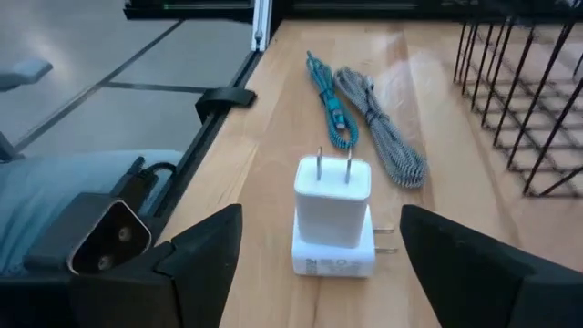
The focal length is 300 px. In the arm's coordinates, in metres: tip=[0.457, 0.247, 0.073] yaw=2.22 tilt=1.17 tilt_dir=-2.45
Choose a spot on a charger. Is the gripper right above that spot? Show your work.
Charger: pixel (332, 244)
Going straight down, the gripper lands at: (325, 303)
Error right in the image: about 0.006 m
Error up in the image: about 0.018 m
Image right, in the arm's axes = (cos(yaw), sin(yaw)) = (cos(2.22), sin(2.22)) = (-0.605, 0.797)
Image up, in the arm's axes = (-sin(yaw), cos(yaw)) = (-0.797, -0.605)
Move = error right * image right + error up * image up = 0.006 * (-0.605, 0.797) + 0.018 * (-0.797, -0.605) = (-0.018, -0.006) m
Target = tip + move = (0.457, 0.247) + (-0.018, -0.006) = (0.439, 0.241) m
Distance to move = sqrt((-0.018)^2 + (-0.006)^2) = 0.019 m
Lined up (within 0.02 m)? 0.019 < 0.02, so yes
